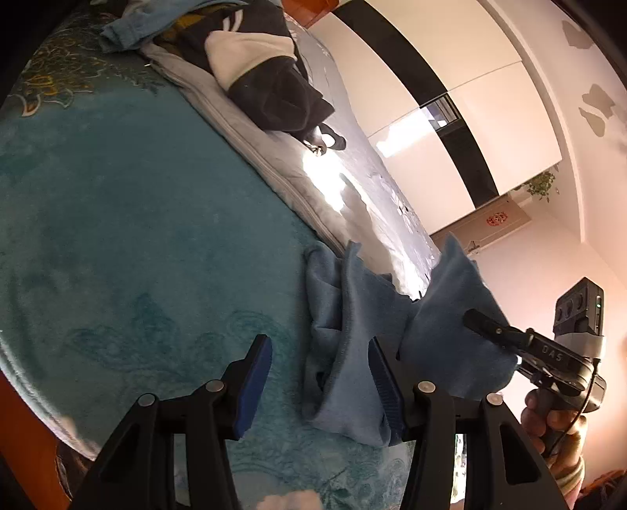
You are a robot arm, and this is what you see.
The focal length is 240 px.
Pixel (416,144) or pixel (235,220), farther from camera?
pixel (416,144)
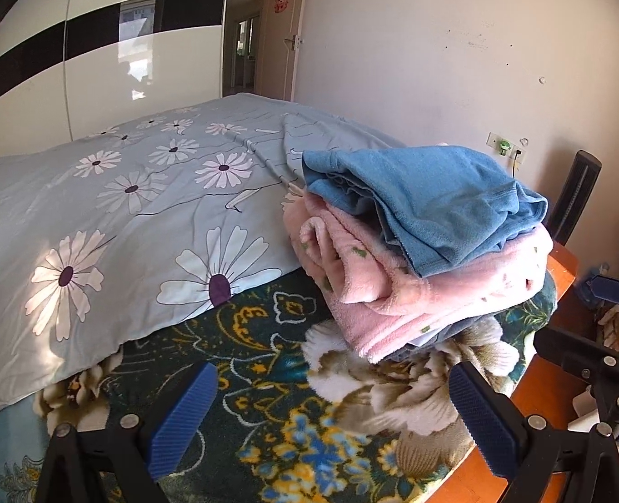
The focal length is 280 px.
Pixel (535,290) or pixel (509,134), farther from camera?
pixel (509,134)
